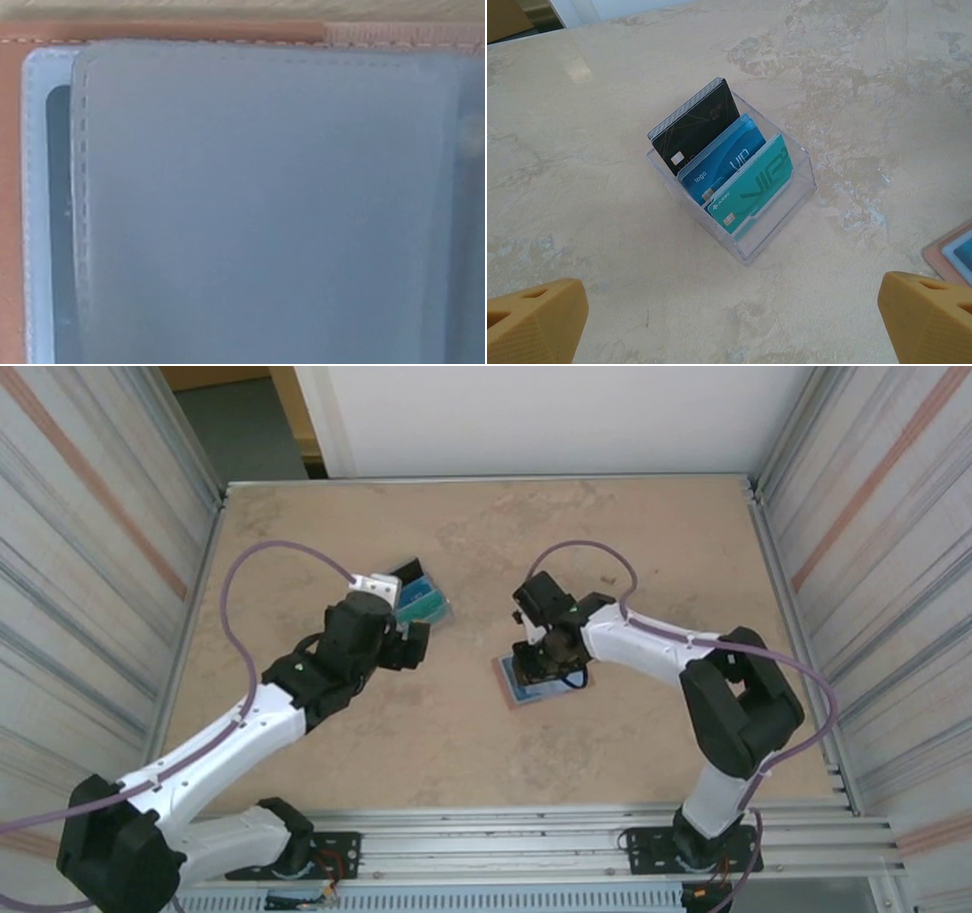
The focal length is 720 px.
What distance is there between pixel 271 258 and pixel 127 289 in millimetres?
19

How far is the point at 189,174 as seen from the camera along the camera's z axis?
9.4 centimetres

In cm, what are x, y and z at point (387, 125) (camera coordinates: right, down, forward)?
(1.9, -0.7, 9.9)

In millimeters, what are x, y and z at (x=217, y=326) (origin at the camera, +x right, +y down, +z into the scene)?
(-3, 19, 92)

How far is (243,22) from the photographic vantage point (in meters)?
0.119

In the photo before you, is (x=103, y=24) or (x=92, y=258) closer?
(x=92, y=258)

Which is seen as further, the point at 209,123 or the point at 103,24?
the point at 103,24

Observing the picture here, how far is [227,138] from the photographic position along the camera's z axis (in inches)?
3.76

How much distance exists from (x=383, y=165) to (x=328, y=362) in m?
0.027

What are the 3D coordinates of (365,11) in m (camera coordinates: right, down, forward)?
(0.019, -0.026, 0.116)

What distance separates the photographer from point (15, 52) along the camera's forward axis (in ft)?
0.404

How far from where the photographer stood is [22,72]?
0.121 m

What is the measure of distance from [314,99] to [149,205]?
26 millimetres

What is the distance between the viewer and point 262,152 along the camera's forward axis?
0.095m

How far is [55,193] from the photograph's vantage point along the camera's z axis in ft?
0.352

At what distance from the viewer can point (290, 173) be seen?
0.095 metres

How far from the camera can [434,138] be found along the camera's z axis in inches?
3.96

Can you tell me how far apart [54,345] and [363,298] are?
0.049 m

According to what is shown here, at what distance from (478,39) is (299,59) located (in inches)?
1.23
